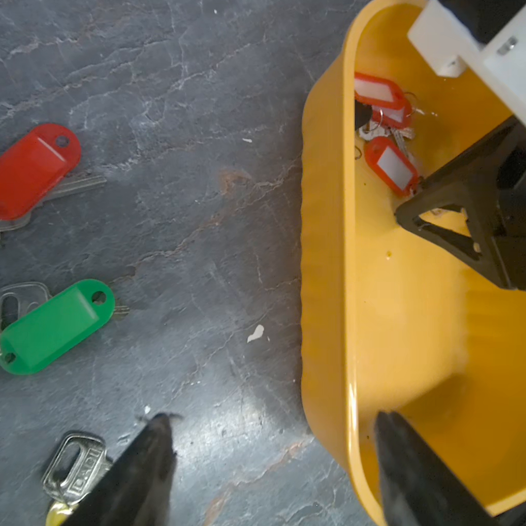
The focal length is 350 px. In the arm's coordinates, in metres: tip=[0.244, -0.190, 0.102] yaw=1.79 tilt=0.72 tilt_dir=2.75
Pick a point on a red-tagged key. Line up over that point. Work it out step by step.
Red-tagged key: at (18, 179)
Spot straight below the gripper: (192, 352)
Offset right in the image ≈ -0.078 m
Offset up in the image ≈ 0.078 m
Image right, in the arm's axes = (cos(yaw), sin(yaw)) = (cos(1.79), sin(1.79)) = (-0.217, 0.976)
Image up, in the arm's axes = (-sin(yaw), cos(yaw)) = (-0.976, -0.217)
Move = offset right × image right + offset up × image up = -0.078 × (-0.217, 0.976) + 0.078 × (-0.976, -0.217) = (-0.059, -0.093) m
Target = tip + move = (0.244, -0.190) + (-0.059, -0.093) = (0.185, -0.283) m
Length of the move = √((-0.059)² + (-0.093)²) = 0.110 m
Already lined up (within 0.02 m)? 0.110 ≥ 0.02, so no
